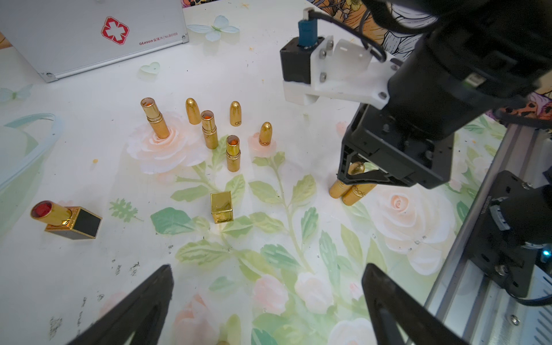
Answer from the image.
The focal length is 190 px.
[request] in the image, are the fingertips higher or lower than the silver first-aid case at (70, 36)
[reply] lower
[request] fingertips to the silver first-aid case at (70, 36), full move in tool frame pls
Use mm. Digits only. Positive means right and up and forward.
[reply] [-313, 121, 294]
